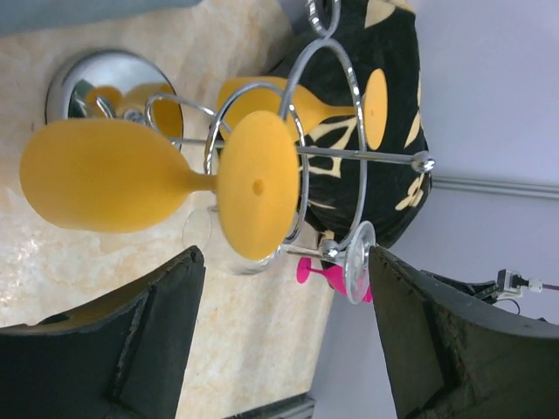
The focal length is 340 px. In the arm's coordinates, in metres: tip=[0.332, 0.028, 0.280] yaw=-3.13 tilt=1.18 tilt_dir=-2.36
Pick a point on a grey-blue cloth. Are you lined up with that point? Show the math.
Grey-blue cloth: pixel (20, 15)
Spot straight below the gripper: (238, 245)
Gap right in the image ≈ 0.011 m (measured in the arm's xy plane; from this camera angle, the point appears left of the landing spot)
Gap up in the image ≈ 0.148 m
Image right, in the arm's axes = (cos(yaw), sin(yaw)) = (cos(-3.13), sin(-3.13)) = (-1.000, -0.012)
Image up, in the arm's axes = (-sin(yaw), cos(yaw)) = (0.012, -1.000)
Move = gap right · image right + gap up · image up = 0.011 · (-1.000, -0.012) + 0.148 · (0.012, -1.000) = (-0.009, -0.148) m
Goal = tip + move = (0.332, 0.028) + (-0.009, -0.148) = (0.323, -0.120) m
Length of the move = √((-0.009)² + (-0.148)²) = 0.148 m
Lined up (within 0.02 m)? 0.148 ≥ 0.02, so no
